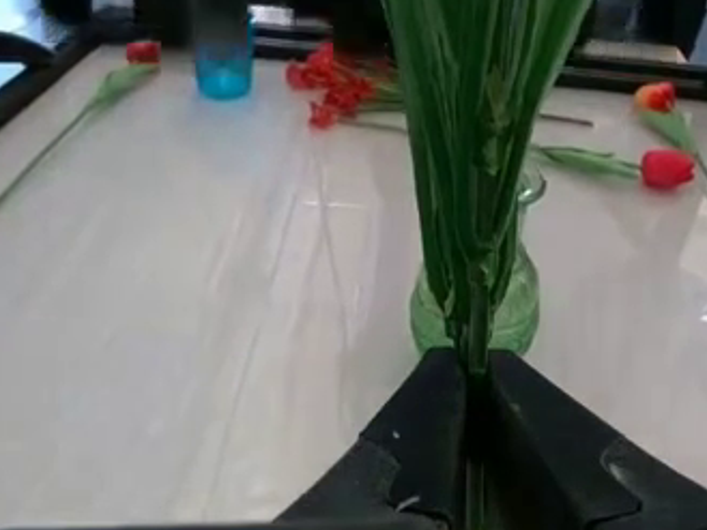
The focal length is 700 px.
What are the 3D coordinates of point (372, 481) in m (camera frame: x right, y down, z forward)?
(0.002, 0.020, 0.065)

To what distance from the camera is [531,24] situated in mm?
88

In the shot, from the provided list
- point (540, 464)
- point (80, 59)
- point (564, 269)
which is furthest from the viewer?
point (80, 59)

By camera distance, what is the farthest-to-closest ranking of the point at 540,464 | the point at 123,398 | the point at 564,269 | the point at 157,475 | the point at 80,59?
the point at 80,59 > the point at 564,269 > the point at 123,398 > the point at 157,475 > the point at 540,464

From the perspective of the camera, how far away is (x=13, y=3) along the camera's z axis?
3.334m

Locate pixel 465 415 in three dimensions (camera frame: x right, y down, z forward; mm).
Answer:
(14, 18, 84)

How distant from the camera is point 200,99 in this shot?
71.6 cm

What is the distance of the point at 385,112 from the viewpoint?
0.708 m

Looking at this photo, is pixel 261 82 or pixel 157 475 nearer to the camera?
pixel 157 475

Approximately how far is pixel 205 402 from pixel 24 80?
1.541 feet

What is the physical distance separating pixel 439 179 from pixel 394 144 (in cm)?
56.8

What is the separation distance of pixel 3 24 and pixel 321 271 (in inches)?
125.60

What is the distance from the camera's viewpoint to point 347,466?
69 millimetres

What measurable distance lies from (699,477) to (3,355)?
15.99 inches

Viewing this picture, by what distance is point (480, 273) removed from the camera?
0.322ft

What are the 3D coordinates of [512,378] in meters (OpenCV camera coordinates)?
(0.021, 0.015, 0.092)

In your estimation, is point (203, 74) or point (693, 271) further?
point (203, 74)

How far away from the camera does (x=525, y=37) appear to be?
0.291 ft

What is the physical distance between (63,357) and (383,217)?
0.253 meters

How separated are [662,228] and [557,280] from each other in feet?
0.427

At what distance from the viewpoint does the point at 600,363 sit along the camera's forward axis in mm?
433

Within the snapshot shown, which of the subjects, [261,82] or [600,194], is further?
[261,82]

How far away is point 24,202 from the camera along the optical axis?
55.7 centimetres
